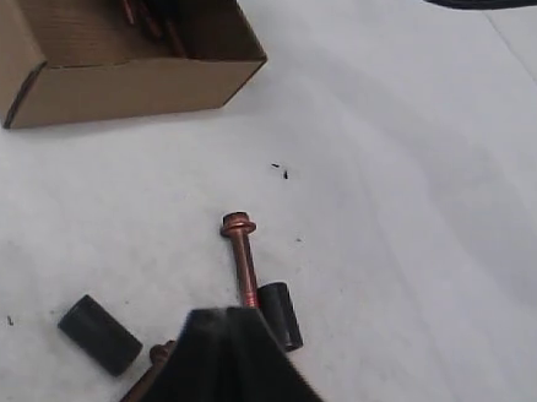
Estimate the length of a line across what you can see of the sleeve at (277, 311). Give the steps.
Actual size: about 3.6 cm
Endpoints: (269, 283), (289, 351)
Apparent size = sqrt((289 - 269)^2 + (351 - 283)^2) = 71 px
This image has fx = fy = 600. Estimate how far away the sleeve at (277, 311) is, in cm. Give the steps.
Distance = focal length * actual size / apparent size = 600 * 3.6 / 71 = 30.4 cm
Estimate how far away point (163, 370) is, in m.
0.091
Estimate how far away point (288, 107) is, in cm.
43.5
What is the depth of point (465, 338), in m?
0.413
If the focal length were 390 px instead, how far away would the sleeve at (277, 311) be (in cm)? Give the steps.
Distance = focal length * actual size / apparent size = 390 * 3.6 / 71 = 19.8 cm
